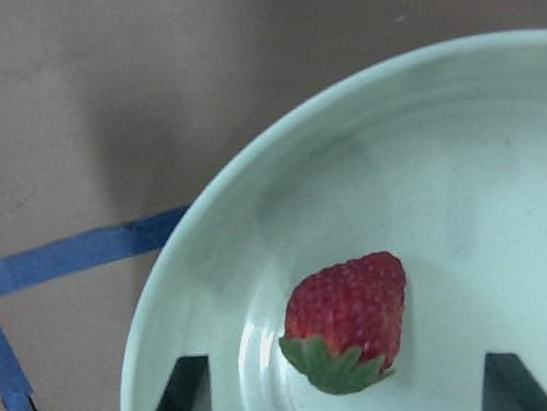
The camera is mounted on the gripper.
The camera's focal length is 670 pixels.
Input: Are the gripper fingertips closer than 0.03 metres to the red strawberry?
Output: yep
